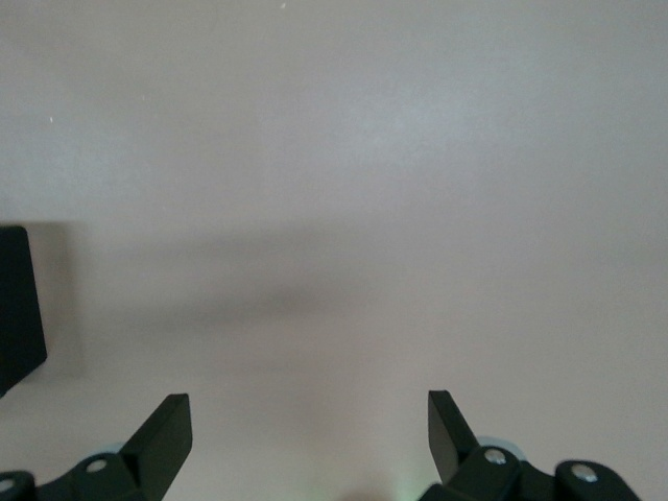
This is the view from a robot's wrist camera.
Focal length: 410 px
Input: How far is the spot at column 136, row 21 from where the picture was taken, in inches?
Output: That's 21.2 inches.
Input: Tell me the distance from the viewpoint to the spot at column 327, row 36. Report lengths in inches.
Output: Depth: 21.0 inches.
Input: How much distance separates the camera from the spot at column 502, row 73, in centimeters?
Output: Roughly 53.5 centimeters from the viewpoint.
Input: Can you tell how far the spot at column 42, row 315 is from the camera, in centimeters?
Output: 63.2 centimeters.
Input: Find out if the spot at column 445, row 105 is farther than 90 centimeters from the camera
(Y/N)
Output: N
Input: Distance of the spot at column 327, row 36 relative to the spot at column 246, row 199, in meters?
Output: Approximately 0.247 meters.
